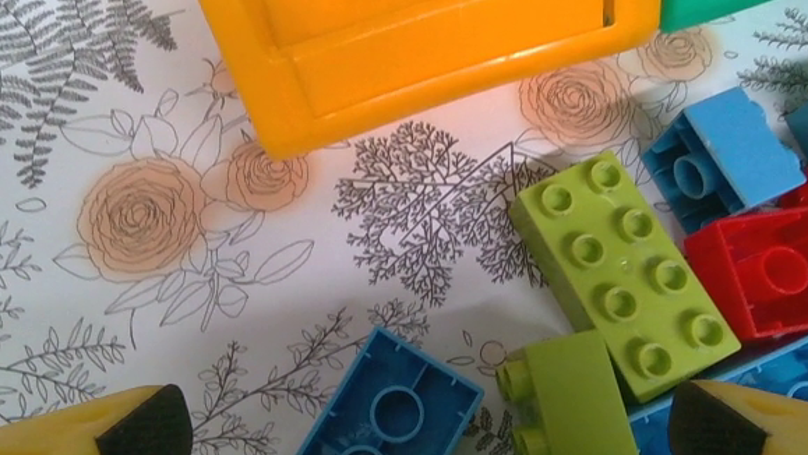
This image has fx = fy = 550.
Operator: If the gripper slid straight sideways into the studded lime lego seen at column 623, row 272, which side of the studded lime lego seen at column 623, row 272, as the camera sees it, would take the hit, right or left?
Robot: left
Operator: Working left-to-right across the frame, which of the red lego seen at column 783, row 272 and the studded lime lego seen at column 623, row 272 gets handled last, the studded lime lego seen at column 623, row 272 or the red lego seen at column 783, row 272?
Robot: the red lego
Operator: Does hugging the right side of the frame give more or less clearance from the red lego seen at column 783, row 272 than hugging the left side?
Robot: less
